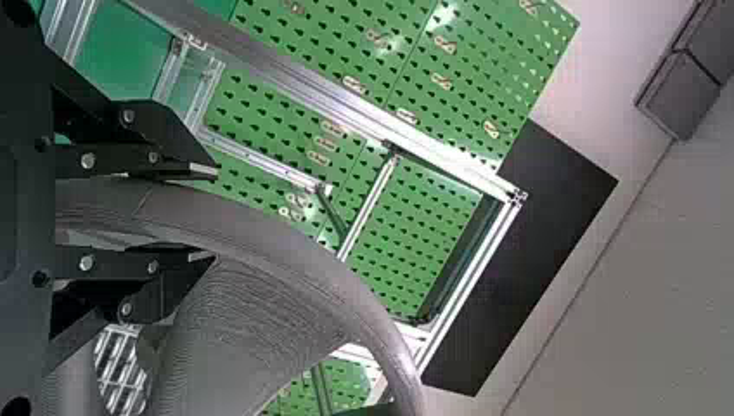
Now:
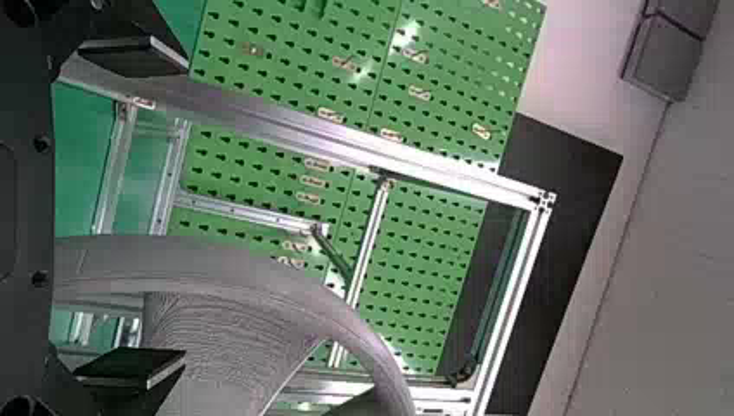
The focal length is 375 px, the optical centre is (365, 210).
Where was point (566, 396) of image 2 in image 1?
[514, 387]
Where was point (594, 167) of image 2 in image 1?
[589, 184]
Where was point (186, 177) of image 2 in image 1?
[209, 115]
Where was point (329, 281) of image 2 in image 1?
[322, 239]
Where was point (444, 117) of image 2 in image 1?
[459, 108]
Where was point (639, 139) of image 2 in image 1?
[638, 168]
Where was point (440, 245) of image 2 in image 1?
[430, 227]
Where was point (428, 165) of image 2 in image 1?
[435, 151]
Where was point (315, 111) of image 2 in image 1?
[341, 79]
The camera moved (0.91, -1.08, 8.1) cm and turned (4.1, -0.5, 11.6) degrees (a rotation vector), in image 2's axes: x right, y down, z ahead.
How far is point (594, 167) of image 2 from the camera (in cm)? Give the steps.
Same point in image 1: (589, 184)
Lens distortion: small
Corrected for the turn = (589, 184) rotated by (-4.1, 0.5, -11.6) degrees = (585, 166)
Disparity in x = 585 - 594 = -9 px, too small to triangulate
Estimated depth ~ 151.6 cm
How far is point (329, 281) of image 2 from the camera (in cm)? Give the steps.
Same point in image 1: (322, 239)
Lens distortion: small
Corrected for the turn = (322, 239) rotated by (-4.1, 0.5, -11.6) degrees = (334, 274)
Disparity in y = 274 - 281 = -7 px, too small to triangulate
Estimated depth ~ 117.3 cm
